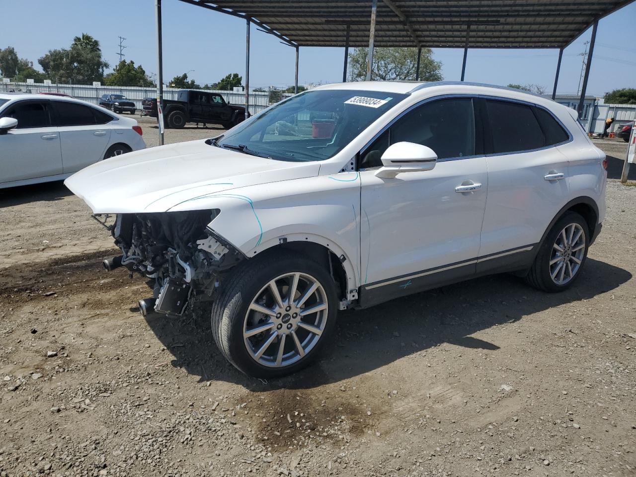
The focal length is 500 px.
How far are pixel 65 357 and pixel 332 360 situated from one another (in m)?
1.81

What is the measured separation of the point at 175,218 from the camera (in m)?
3.15

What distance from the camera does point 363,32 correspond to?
1731 centimetres

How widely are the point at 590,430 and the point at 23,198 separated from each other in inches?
318

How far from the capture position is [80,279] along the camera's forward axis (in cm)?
467

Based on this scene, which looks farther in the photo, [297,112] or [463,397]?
[297,112]

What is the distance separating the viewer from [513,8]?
500 inches

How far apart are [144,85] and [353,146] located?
246 feet

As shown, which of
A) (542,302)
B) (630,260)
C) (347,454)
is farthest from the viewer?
(630,260)

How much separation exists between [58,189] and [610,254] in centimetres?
850

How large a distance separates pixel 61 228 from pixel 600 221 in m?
6.13

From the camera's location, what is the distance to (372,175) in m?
3.33

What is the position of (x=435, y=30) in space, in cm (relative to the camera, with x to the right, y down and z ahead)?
(387, -686, 1650)

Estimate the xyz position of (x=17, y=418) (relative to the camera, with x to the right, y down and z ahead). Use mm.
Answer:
(-1651, 989, 2750)

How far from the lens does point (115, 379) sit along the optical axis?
125 inches

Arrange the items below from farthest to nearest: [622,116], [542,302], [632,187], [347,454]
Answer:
[622,116] > [632,187] > [542,302] > [347,454]

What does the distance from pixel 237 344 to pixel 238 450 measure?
60 cm

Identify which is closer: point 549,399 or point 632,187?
point 549,399

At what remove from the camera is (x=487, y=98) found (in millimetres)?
4102

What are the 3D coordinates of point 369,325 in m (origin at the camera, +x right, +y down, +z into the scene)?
(0.42, 0.70, 4.05)

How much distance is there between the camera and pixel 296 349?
3227 millimetres

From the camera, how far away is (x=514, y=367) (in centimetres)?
353

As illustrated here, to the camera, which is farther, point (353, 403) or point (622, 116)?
point (622, 116)
